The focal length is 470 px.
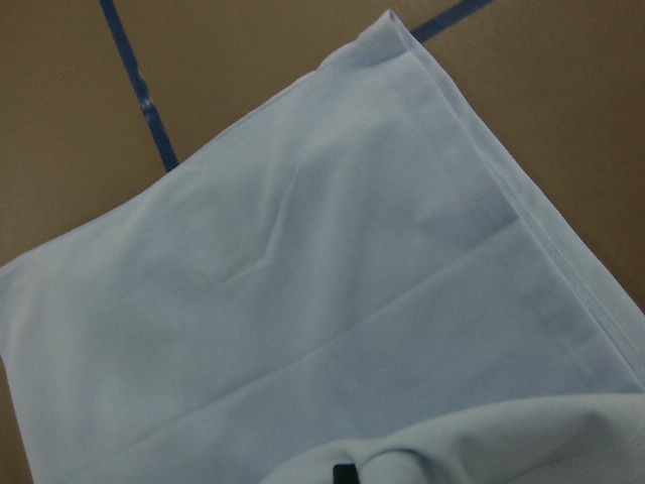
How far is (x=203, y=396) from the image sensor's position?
10.71 inches

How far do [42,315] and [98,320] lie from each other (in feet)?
0.147

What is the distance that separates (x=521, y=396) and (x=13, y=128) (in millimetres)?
383

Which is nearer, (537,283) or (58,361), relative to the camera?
(537,283)

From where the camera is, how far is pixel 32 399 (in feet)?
1.000

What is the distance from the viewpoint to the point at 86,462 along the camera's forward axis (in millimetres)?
287

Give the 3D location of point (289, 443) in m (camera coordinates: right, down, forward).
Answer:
(-0.019, 0.110, 0.254)

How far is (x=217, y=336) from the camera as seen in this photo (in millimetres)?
274

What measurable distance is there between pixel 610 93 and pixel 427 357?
163 millimetres

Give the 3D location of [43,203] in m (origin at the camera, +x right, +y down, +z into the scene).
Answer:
(-0.197, -0.026, 0.328)

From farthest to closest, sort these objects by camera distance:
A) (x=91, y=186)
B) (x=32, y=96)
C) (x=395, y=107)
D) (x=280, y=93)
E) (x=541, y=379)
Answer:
(x=32, y=96)
(x=91, y=186)
(x=280, y=93)
(x=395, y=107)
(x=541, y=379)

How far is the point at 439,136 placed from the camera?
9.95 inches

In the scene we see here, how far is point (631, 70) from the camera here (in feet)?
0.766

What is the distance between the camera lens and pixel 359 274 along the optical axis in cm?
25.5

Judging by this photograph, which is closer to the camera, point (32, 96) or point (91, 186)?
point (91, 186)

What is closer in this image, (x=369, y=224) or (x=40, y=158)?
(x=369, y=224)

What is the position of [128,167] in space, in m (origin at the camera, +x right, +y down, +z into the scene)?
(-0.131, -0.049, 0.312)

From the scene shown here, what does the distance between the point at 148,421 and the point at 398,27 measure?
0.903 feet

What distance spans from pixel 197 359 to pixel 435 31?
23.5 centimetres

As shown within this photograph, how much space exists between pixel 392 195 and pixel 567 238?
9.0cm

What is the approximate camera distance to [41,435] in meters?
0.299

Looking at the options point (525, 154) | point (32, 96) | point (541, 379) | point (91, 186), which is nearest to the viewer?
point (541, 379)

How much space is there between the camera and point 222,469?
0.262 metres
